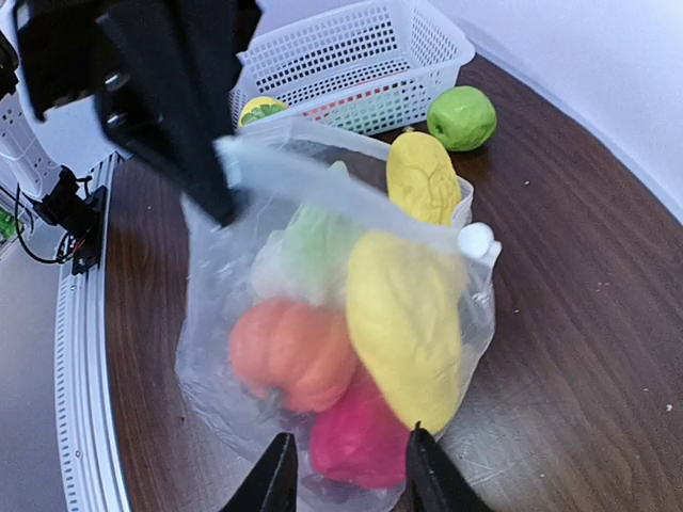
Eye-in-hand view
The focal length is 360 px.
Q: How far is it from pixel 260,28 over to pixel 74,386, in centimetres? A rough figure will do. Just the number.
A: 71
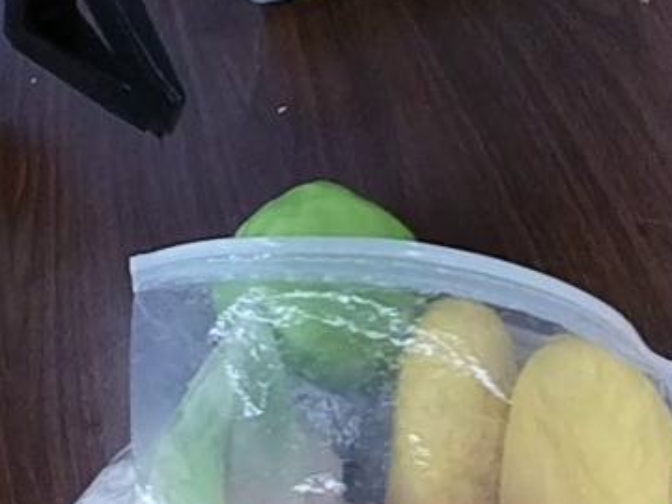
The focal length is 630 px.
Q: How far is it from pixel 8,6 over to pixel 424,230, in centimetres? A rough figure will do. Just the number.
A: 19
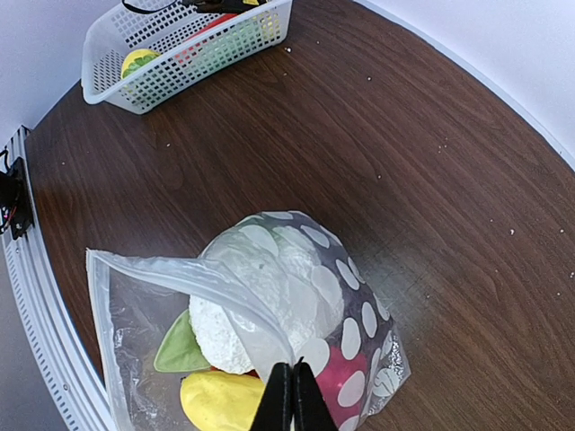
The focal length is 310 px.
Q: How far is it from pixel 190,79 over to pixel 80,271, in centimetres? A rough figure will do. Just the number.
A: 34
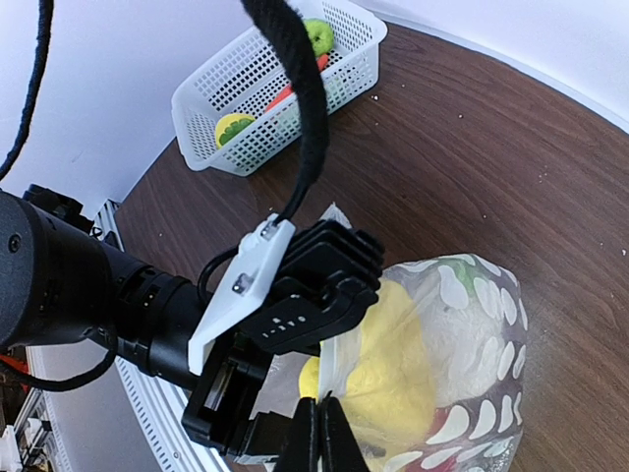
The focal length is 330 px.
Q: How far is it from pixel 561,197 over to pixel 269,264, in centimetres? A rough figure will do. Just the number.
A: 38
